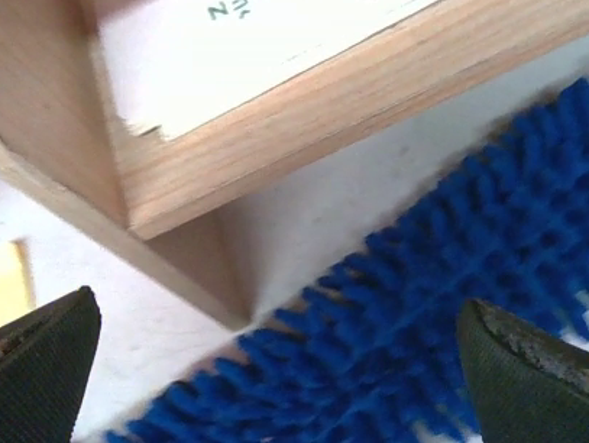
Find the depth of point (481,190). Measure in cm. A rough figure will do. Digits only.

26

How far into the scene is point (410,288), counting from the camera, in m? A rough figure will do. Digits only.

0.25

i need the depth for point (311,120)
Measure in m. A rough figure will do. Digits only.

0.20

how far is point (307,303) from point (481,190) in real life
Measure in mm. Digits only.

104

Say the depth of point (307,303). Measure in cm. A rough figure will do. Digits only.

30

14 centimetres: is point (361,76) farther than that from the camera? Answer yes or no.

yes

